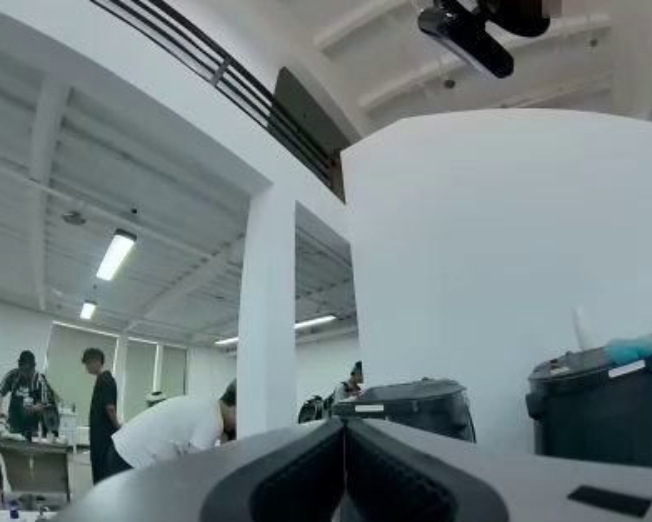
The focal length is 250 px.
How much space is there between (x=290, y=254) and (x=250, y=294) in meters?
0.358

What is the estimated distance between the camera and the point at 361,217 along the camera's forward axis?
94.54 inches

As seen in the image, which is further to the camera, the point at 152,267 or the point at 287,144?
the point at 152,267

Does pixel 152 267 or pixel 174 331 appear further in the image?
pixel 174 331

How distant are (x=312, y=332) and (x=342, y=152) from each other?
11.933 ft

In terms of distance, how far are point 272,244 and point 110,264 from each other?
1.964 metres

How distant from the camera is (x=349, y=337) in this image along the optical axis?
4823 millimetres

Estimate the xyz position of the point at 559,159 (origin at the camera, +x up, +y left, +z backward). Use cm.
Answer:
(86.5, -178.6, -148.5)

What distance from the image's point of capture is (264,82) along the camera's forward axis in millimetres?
2575

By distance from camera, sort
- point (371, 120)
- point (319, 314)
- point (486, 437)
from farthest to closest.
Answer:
point (371, 120)
point (319, 314)
point (486, 437)

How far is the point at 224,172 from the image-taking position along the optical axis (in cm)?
153.1

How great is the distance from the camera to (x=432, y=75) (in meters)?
4.029

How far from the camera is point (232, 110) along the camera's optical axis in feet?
5.056

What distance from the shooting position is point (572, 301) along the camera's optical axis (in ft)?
3.767

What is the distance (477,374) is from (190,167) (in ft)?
8.031

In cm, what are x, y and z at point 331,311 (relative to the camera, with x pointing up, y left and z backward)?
(-86.9, -8.3, -431.3)

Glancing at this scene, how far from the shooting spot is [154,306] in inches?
148.09

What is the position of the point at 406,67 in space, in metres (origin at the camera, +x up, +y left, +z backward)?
(3.723, -1.439, -4.149)

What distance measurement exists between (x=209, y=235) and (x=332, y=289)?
6.633ft

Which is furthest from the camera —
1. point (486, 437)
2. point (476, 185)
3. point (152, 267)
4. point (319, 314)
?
point (319, 314)

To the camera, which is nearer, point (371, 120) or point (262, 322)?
point (262, 322)

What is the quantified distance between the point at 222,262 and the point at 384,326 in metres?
1.863

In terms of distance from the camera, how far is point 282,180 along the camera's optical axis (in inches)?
69.33
